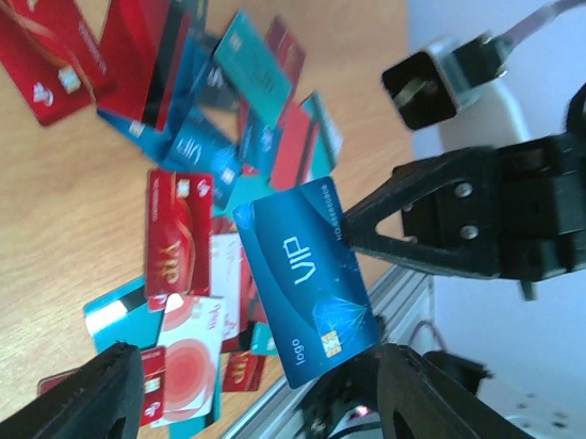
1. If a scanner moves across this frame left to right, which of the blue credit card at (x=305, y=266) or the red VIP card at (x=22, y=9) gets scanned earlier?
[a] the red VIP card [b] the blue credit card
[a]
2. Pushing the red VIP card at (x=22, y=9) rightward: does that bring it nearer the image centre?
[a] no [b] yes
[b]
